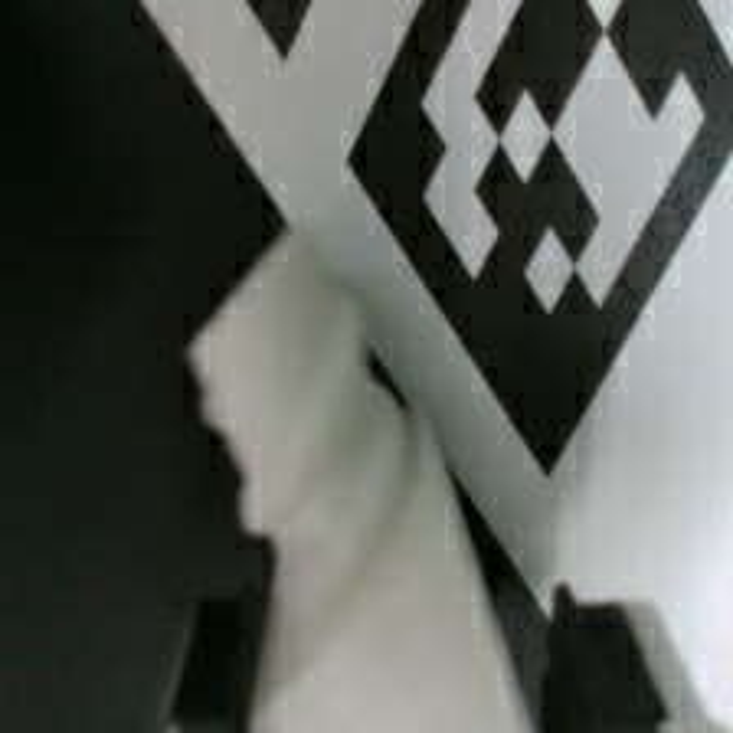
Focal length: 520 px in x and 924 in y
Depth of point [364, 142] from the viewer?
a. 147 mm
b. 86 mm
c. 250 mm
b.
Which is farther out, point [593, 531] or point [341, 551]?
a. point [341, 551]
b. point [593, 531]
b.
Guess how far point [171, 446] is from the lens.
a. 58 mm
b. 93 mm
b.
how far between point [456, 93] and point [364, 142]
16 mm
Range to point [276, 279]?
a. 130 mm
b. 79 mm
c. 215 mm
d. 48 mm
b.
